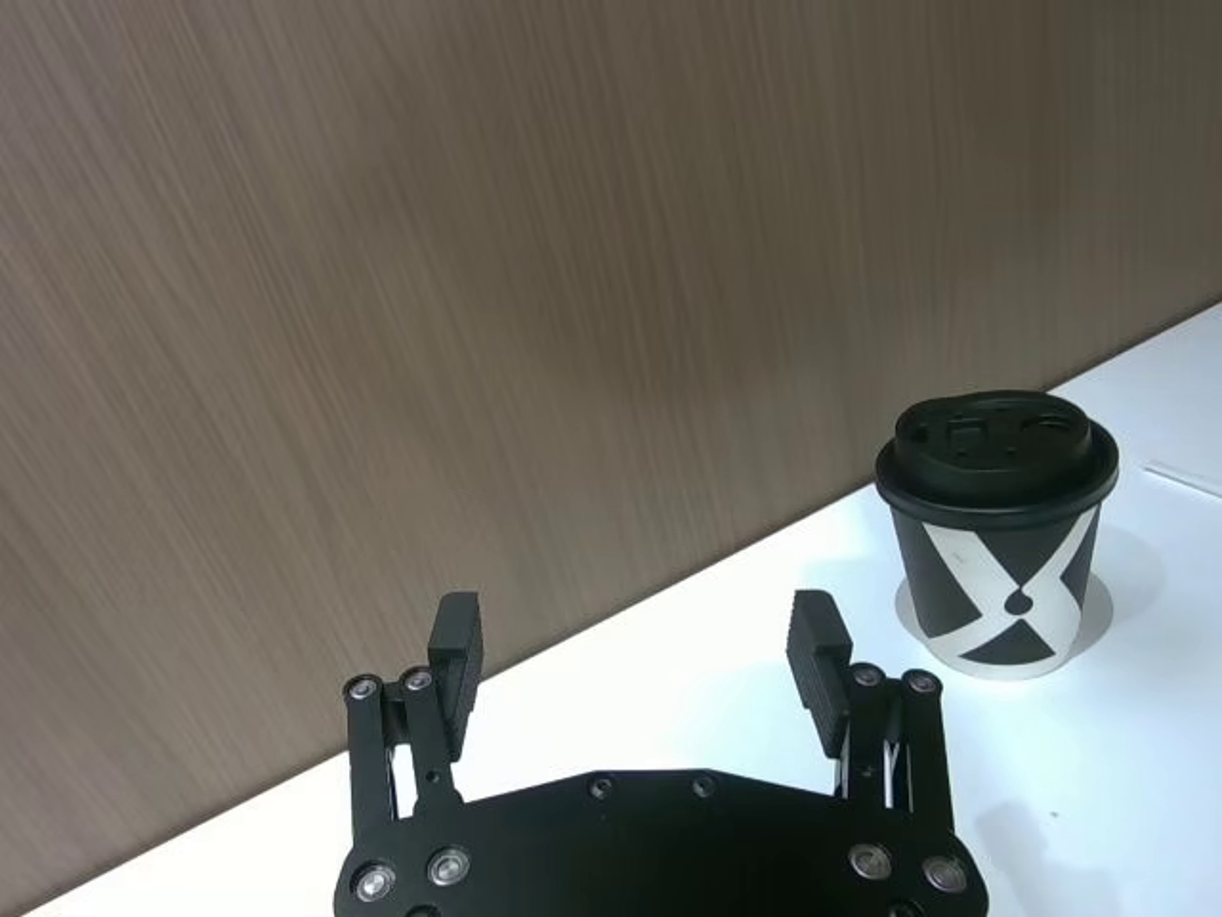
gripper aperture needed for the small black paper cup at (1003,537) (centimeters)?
~8.2 centimeters

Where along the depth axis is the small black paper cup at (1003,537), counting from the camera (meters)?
~0.281 meters

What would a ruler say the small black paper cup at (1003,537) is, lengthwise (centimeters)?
~12.2 centimeters

